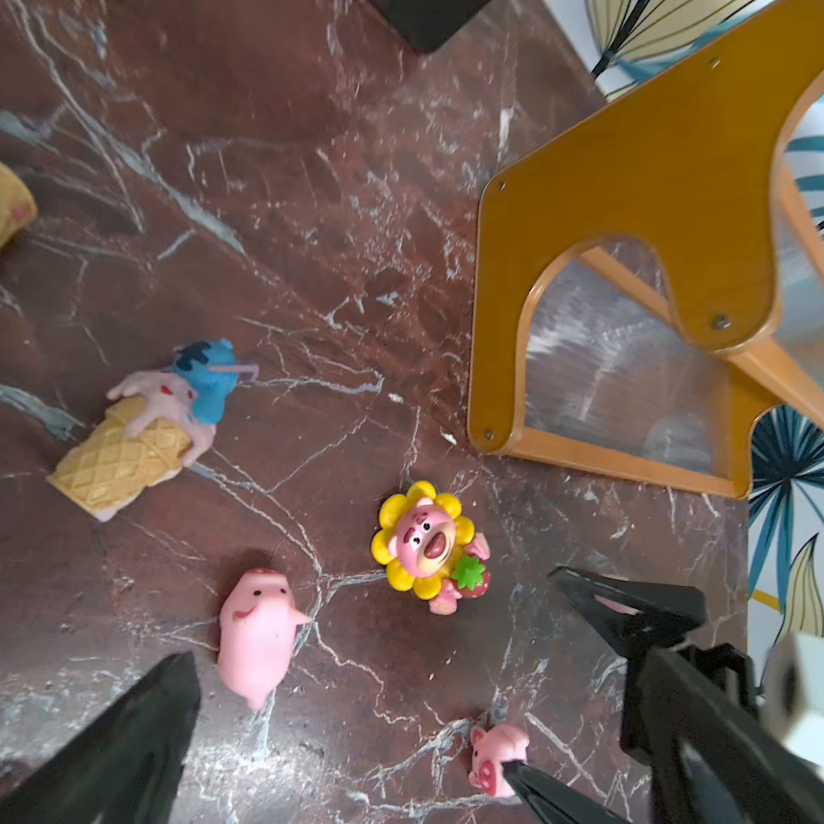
> Do the gripper's fingertips sit more than 32 centimeters away from the sunflower bear, measured in a straight line? Return a boolean.
False
> right or left: gripper position relative to the pink toy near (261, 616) in the photo?
Right.
